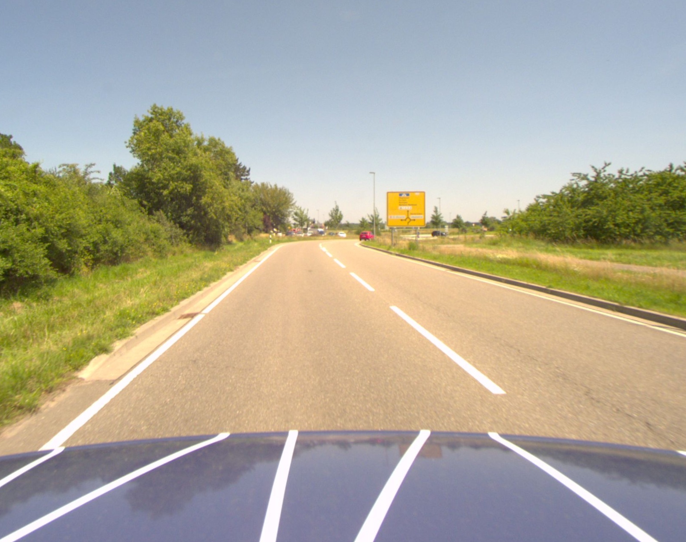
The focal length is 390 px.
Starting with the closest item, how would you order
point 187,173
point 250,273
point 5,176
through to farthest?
point 5,176
point 250,273
point 187,173

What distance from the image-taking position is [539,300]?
10.2m

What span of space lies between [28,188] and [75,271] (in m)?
2.82

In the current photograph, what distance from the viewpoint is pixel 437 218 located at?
6223 centimetres

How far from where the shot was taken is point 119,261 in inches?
564

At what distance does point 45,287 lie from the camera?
7.78 meters

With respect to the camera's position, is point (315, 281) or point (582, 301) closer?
point (582, 301)

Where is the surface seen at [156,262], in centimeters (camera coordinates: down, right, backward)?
(-41, -893, -1744)

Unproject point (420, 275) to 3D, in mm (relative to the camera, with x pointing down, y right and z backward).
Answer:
(123, 2697, -14904)

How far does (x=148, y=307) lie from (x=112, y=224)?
28.0 ft

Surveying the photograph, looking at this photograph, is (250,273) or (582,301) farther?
(250,273)

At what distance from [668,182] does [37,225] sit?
4392 cm

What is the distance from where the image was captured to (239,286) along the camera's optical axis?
37.3 ft

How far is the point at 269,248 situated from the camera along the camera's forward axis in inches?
1187

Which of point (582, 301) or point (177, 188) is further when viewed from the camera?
point (177, 188)

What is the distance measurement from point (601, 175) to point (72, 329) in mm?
41730

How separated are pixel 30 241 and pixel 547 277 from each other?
47.2ft

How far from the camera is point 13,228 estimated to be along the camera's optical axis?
7.73m

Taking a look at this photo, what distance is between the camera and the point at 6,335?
206 inches

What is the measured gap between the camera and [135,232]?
16.0 meters

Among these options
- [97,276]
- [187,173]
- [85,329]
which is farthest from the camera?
[187,173]

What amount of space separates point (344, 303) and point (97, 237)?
892cm

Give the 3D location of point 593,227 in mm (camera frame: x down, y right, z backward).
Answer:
(-3774, 20229, -34997)
